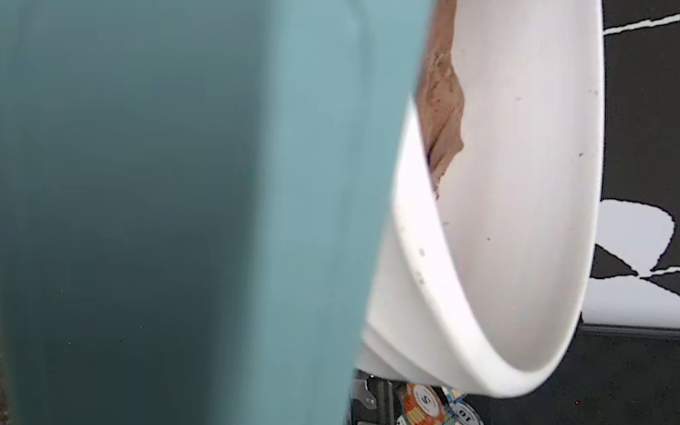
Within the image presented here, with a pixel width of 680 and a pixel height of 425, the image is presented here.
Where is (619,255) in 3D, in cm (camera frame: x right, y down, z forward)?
(23.6, 3.9, 60.5)

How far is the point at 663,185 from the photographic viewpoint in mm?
585

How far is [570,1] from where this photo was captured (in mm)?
303

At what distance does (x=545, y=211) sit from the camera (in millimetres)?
271

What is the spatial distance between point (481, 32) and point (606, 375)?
0.38 metres

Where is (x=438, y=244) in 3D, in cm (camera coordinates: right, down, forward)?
(1.7, 0.6, 12.0)

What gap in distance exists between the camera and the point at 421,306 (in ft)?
0.40

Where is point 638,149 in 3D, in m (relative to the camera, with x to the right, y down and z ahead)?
(0.241, -0.049, 0.590)

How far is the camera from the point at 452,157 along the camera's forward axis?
30.1 centimetres

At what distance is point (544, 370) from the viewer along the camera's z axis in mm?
185

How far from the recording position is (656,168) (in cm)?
58.5

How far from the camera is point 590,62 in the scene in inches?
11.77

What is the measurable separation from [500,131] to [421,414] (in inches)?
10.63

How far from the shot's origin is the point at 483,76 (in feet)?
1.04
